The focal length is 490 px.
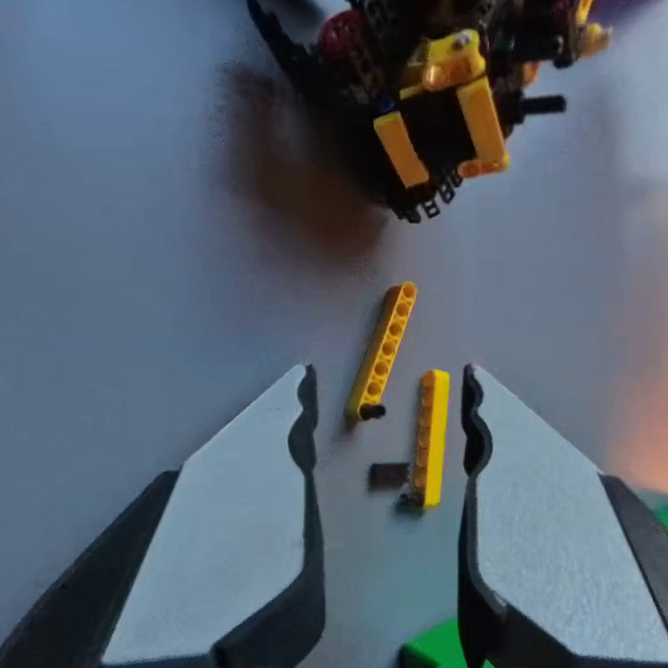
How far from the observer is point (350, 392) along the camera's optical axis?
0.177 meters

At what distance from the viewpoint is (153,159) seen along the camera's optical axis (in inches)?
6.01

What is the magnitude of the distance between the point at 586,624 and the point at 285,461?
5.8cm

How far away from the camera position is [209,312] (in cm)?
15.5

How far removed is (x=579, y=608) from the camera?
0.196ft

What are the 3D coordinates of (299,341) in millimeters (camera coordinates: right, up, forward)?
(-10, -4, 169)

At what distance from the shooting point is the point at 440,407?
0.188 meters

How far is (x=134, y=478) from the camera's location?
5.40 inches

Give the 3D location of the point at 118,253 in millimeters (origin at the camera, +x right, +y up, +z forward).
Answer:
(-56, 19, 144)

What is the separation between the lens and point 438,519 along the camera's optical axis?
0.191m

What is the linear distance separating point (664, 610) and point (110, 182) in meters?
0.155

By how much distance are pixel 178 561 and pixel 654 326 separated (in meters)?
0.330

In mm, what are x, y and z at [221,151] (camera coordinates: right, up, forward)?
(-32, 52, 164)

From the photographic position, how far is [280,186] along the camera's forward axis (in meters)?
0.173

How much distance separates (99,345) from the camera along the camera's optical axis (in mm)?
138
